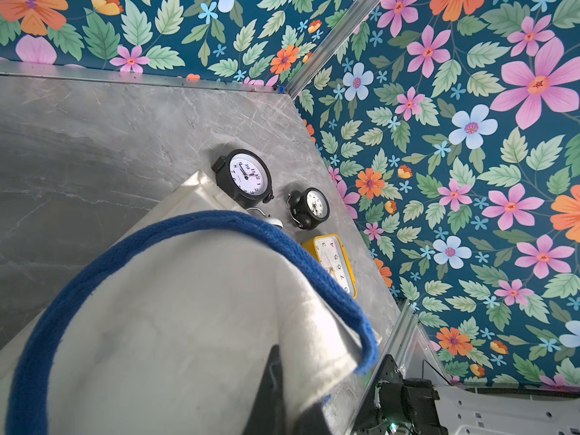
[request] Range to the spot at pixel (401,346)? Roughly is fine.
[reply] 643 millimeters from the camera.
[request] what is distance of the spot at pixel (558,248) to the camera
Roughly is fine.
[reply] 507 millimeters, roughly.
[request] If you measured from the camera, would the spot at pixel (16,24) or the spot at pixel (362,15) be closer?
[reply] The spot at pixel (16,24) is closer.
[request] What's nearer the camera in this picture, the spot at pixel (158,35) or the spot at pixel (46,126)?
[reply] It looks like the spot at pixel (46,126) is nearer.
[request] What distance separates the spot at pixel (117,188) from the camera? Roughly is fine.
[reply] Roughly 351 millimeters.
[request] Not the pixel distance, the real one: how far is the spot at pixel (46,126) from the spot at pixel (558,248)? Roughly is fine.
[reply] That's roughly 929 millimeters.
